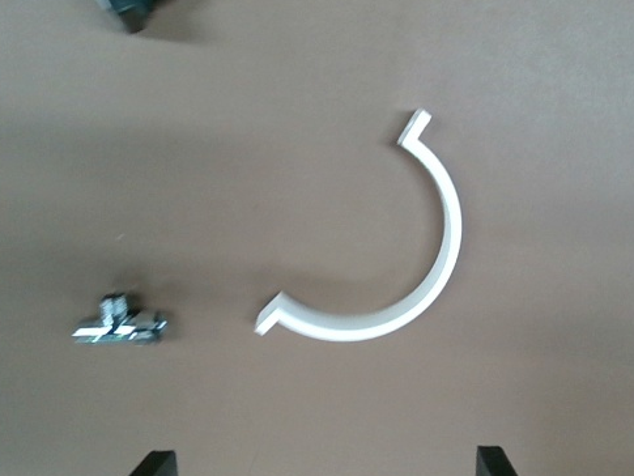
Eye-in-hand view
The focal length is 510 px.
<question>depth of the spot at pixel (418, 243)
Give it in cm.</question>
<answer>37.6</answer>
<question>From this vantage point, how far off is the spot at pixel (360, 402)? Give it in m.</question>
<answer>0.413</answer>
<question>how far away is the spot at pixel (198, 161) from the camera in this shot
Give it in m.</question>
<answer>0.363</answer>
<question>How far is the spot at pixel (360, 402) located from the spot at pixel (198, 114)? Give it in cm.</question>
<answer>25.4</answer>
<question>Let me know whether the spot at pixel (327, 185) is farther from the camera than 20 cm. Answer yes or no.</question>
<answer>yes</answer>
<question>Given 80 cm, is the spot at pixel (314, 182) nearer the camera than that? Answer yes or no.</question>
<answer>yes</answer>
